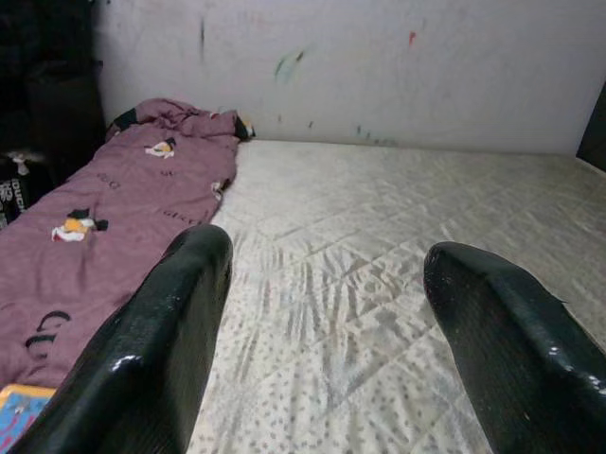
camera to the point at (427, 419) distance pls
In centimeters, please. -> 47.6 centimeters.
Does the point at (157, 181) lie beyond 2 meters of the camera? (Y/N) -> N.
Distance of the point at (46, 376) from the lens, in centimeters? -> 46.7 centimeters.
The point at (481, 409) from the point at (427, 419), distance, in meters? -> 0.460 meters.
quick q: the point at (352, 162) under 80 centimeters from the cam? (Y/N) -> N.
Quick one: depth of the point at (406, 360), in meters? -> 0.555 meters.
